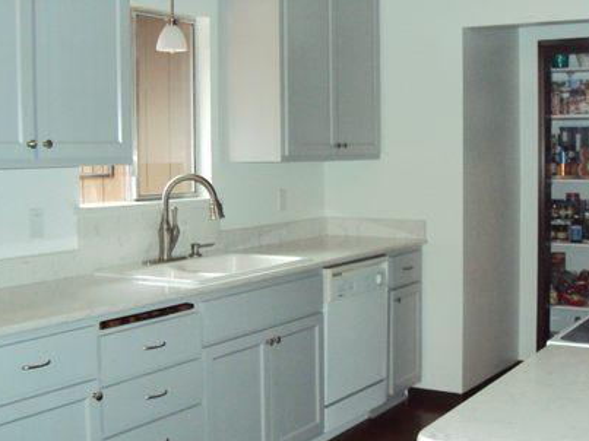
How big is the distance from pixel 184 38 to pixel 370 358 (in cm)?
174

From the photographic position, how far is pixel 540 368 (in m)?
2.06

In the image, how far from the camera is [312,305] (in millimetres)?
4074

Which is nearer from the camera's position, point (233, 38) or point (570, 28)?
point (233, 38)

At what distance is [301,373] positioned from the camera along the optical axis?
401 cm

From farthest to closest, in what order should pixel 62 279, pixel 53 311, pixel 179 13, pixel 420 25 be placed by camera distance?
pixel 420 25
pixel 179 13
pixel 62 279
pixel 53 311

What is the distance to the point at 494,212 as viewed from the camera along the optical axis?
5.45 m

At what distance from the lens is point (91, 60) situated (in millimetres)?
3242

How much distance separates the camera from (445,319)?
200 inches

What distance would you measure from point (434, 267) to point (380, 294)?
0.61 metres

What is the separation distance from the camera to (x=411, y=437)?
4.50 meters

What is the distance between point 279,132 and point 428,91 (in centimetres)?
112

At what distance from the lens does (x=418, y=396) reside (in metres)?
5.13

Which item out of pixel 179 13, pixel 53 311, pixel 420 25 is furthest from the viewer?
pixel 420 25

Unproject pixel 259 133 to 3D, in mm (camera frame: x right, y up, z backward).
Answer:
(-163, 405, -4380)

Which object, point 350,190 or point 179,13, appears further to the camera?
point 350,190

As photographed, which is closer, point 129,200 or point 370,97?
point 129,200

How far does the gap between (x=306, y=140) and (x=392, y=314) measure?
3.30ft

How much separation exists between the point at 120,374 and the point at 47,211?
83cm

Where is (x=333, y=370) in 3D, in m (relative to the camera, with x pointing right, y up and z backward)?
(0.18, -0.68, -4.24)

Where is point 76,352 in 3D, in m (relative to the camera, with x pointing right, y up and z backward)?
(-0.66, -0.40, -2.87)

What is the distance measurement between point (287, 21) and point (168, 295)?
168cm

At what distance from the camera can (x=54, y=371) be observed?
2.79m
